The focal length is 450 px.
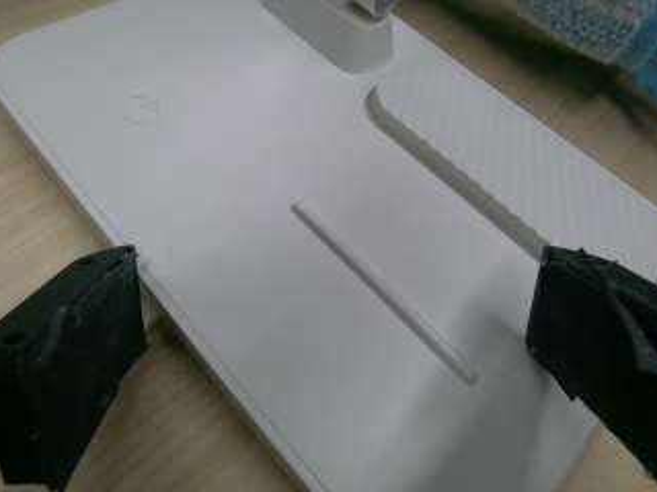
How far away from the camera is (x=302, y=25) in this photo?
14.3cm

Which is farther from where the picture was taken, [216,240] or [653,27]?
[653,27]

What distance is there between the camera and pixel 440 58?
148mm

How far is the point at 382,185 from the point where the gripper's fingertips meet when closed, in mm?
27

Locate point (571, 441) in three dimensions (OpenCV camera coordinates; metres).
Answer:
(0.046, 0.037, 0.088)

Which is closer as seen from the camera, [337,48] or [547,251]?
[547,251]

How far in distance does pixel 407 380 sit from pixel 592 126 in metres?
0.14

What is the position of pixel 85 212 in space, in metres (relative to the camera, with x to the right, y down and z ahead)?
(-0.057, -0.008, 0.100)

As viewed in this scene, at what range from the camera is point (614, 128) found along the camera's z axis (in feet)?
0.59

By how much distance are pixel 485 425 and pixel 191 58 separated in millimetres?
123

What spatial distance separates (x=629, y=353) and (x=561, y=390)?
0.087 ft

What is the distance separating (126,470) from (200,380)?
22mm

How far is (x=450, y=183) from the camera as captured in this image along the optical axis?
12.3 cm

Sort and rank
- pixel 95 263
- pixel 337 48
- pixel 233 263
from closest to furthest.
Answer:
1. pixel 95 263
2. pixel 233 263
3. pixel 337 48

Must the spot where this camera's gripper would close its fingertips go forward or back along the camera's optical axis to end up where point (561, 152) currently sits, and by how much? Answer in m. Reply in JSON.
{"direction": "forward", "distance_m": 0.019}

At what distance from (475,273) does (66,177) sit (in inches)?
3.97

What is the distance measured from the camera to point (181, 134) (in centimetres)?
11.5

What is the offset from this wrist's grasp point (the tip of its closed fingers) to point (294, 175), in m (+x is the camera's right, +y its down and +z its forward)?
(-0.010, -0.026, 0.001)

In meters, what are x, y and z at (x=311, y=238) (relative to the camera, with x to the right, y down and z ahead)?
(-0.004, -0.002, 0.106)

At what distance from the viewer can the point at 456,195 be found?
0.401 ft

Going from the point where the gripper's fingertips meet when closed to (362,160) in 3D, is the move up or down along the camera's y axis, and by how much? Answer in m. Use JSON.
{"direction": "up", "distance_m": 0.031}

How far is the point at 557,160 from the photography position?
0.431 feet

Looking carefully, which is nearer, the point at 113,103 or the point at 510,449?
the point at 510,449

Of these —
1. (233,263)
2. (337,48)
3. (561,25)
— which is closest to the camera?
(233,263)

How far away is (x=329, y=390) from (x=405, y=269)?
35 mm

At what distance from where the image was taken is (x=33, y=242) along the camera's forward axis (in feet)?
0.34

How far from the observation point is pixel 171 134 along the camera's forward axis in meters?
0.11
